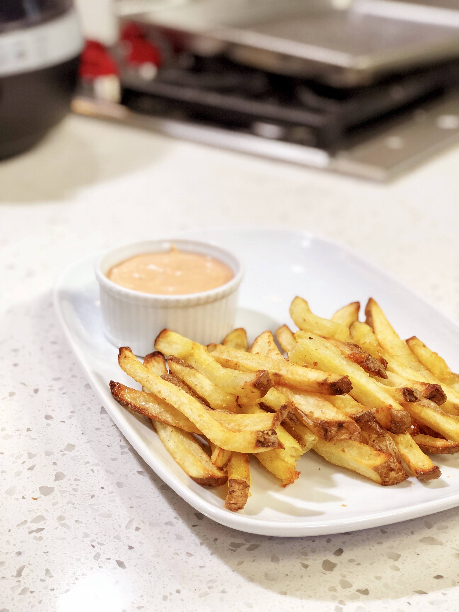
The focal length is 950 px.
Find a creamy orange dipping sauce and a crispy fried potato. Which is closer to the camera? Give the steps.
Creamy orange dipping sauce: at (170, 273), depth: about 54.8 cm
Crispy fried potato: at (196, 410), depth: about 43.5 cm
Compare the depths: 43.5 < 54.8
Answer: crispy fried potato
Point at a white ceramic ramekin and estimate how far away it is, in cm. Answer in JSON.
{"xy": [161, 309], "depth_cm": 51.8}
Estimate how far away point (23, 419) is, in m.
0.484
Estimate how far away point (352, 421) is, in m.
0.434
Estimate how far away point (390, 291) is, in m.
0.590
